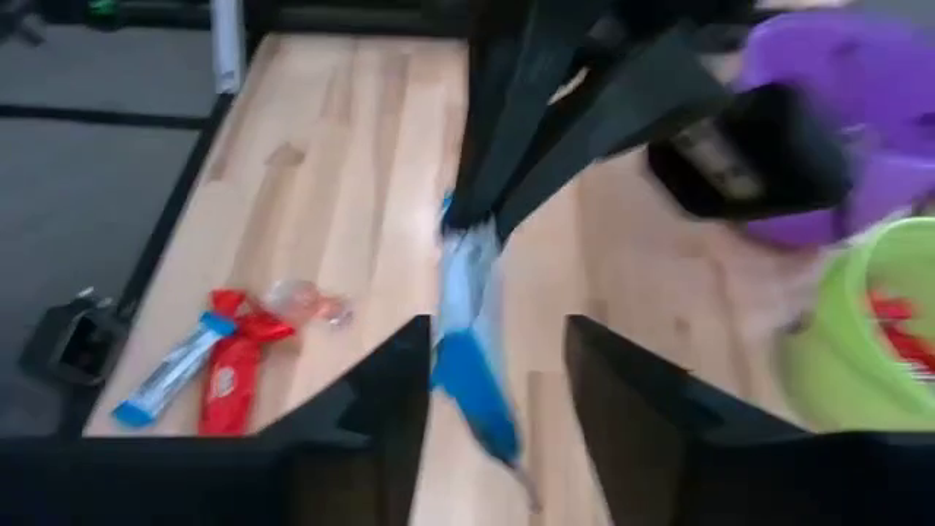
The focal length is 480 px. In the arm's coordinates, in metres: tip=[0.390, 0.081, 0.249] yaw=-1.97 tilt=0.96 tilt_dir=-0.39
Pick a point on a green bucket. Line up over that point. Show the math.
Green bucket: at (852, 386)
Where the gripper would land: (485, 501)
Offset right in the image ≈ 0.216 m
Offset up in the image ≈ 0.051 m
Image right, in the arm's axes = (cos(yaw), sin(yaw)) = (cos(-1.97), sin(-1.97)) = (-0.389, -0.921)
Image up, in the arm's axes = (-sin(yaw), cos(yaw)) = (0.921, -0.389)
Move = offset right × image right + offset up × image up = 0.216 × (-0.389, -0.921) + 0.051 × (0.921, -0.389) = (-0.037, -0.219) m
New position = tip + move = (0.390, 0.081) + (-0.037, -0.219) = (0.353, -0.138) m
Length of the move = √((-0.037)² + (-0.219)²) = 0.222 m
Lined up before the move (within 0.02 m)? 0.222 ≥ 0.02, so no
